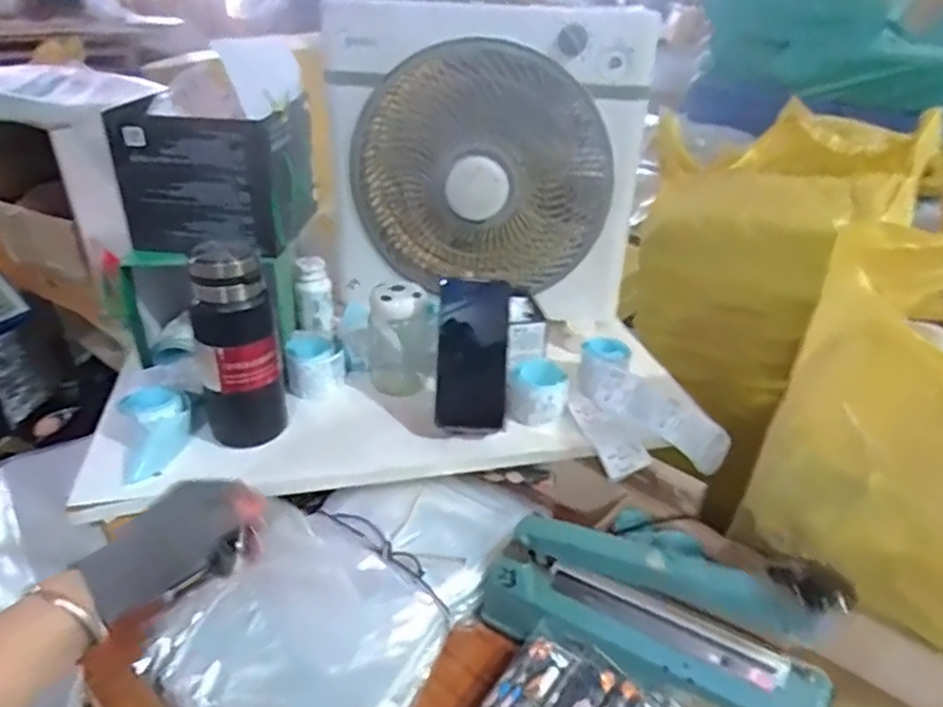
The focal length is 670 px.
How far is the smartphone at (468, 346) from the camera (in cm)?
75.7
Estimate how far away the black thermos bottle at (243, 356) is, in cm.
70.5
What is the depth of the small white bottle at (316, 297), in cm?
90.9
